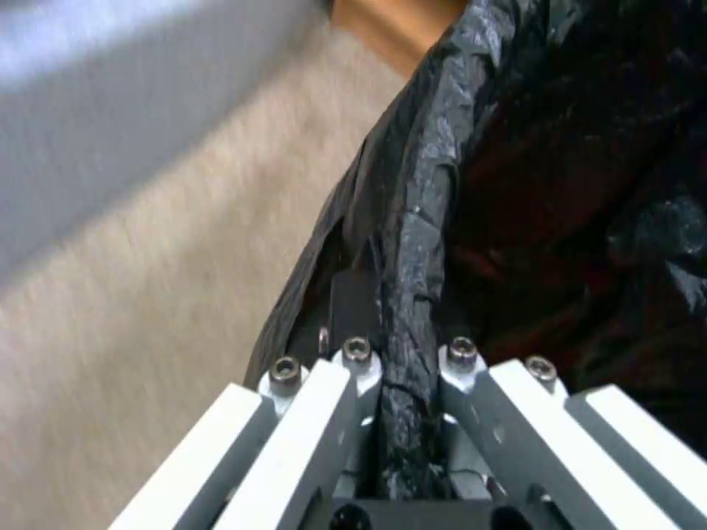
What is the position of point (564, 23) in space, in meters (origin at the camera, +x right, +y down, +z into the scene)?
(0.092, -0.079, 0.157)

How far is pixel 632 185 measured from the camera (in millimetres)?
200

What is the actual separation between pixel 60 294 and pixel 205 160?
206mm

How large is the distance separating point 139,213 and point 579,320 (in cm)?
46.2

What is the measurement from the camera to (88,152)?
1.135 ft

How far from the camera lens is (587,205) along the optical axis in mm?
213

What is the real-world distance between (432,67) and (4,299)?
449 mm

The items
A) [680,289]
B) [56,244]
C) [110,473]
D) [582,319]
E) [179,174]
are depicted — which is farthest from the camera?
[179,174]

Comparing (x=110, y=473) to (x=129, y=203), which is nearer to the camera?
(x=110, y=473)

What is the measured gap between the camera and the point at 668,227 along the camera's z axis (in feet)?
0.640

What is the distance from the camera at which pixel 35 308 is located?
0.361m

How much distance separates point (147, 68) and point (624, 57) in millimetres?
381

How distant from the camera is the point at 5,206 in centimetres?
30.8

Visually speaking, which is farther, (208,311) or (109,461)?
(208,311)

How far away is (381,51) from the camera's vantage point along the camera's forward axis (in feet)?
2.270

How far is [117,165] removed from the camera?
387mm

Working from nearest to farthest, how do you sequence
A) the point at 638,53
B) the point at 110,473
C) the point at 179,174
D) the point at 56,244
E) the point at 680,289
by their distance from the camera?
the point at 638,53 → the point at 680,289 → the point at 110,473 → the point at 56,244 → the point at 179,174

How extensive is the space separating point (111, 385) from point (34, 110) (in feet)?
0.645

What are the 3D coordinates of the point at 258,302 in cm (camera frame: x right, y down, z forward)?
(-11.6, 3.6, 43.5)

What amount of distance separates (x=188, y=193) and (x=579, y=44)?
437 mm

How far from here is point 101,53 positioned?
0.301 meters

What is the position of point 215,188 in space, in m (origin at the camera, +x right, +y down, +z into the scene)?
(-0.186, -0.076, 0.481)
